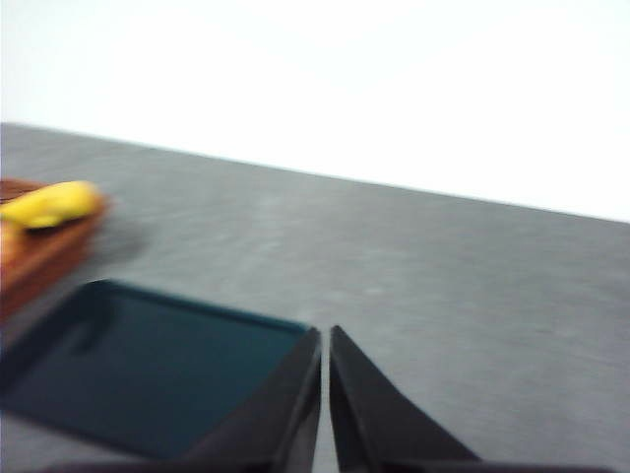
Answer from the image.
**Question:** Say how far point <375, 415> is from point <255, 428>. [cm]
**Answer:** 2.1 cm

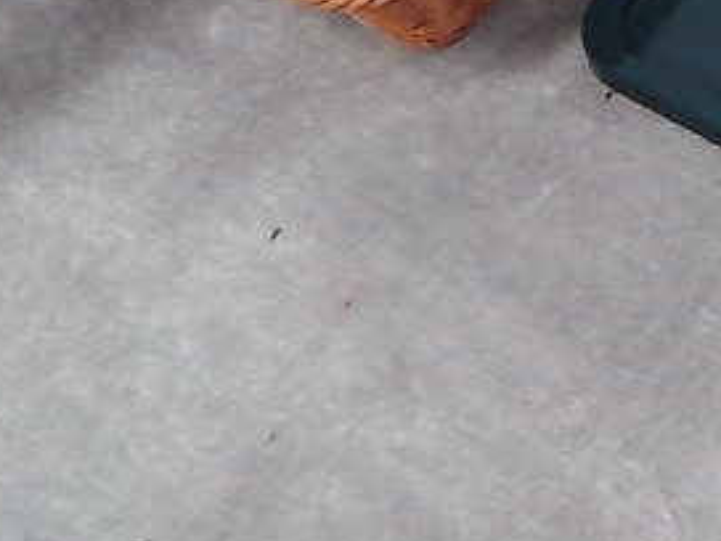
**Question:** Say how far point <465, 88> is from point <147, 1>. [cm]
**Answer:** 15.5 cm

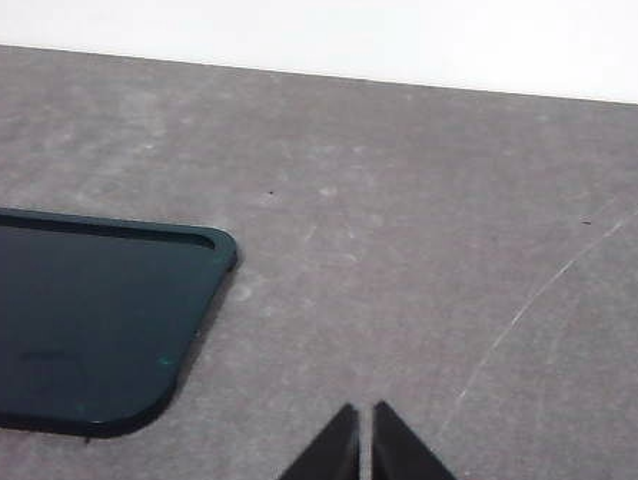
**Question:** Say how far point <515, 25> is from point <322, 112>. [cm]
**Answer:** 21.8 cm

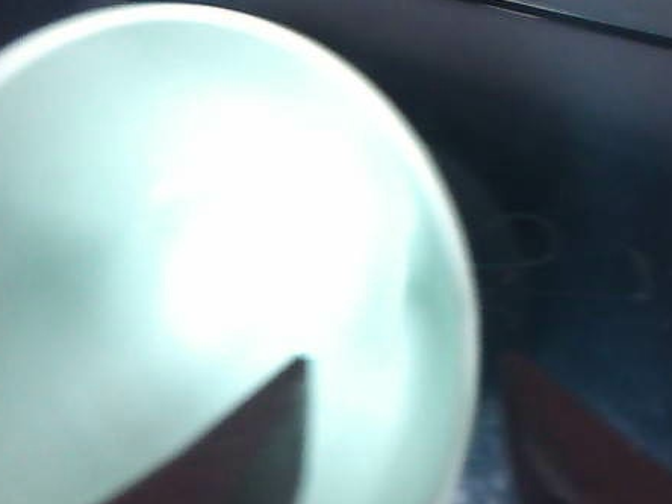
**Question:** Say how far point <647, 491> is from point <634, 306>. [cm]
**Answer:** 7.8 cm

